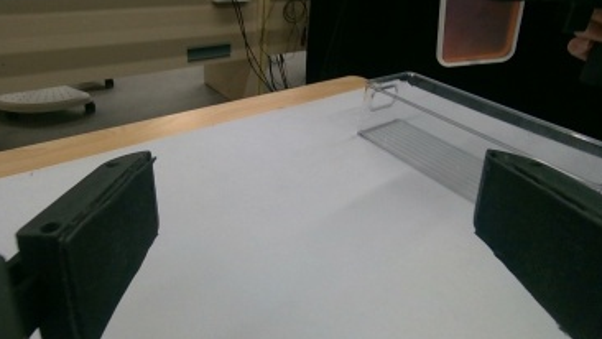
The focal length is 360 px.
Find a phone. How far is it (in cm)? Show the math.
Position in the image: (477, 20)
Opposite edges: (441, 2), (522, 10)
Size in pixels = √((522 - 441)² + (10 - 2)²) = 81 px
Physical size ≈ 7.8 cm
Distance = focal length · physical size / size in pixels = 360 · 7.8 / 81 = 34.7 cm
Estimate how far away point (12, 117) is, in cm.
167.6
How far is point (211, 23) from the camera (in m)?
1.522
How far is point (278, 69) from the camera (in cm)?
206.8
